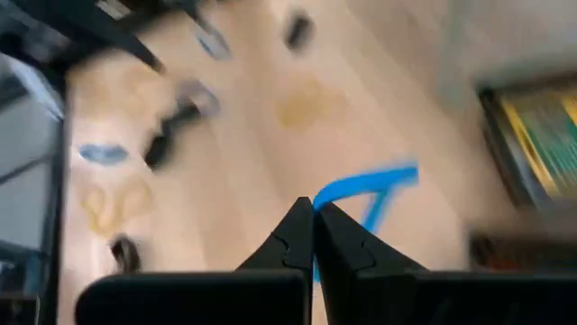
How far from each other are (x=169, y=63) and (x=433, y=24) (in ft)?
1.259

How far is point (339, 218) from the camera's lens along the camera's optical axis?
0.085m

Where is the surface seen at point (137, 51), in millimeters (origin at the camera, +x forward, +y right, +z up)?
(194, -100, 72)

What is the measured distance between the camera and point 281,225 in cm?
8.0

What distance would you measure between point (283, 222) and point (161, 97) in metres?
0.414

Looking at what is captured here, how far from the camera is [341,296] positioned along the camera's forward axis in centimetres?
7.1

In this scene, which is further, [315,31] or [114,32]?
[315,31]

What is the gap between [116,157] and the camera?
1.335ft

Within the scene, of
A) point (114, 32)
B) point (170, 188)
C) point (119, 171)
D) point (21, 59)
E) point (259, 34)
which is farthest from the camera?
point (259, 34)

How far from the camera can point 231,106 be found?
385 millimetres

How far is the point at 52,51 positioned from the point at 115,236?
21.6 cm

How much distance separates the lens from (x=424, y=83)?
318 mm

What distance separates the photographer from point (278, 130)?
34.7cm

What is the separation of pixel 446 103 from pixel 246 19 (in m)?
0.324

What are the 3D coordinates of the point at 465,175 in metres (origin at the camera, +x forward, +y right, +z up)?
(0.263, 0.161, -0.013)

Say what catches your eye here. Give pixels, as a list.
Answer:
- thin blue rubber band (366, 195)

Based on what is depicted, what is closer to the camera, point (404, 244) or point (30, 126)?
point (404, 244)

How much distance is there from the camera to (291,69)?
0.385 metres
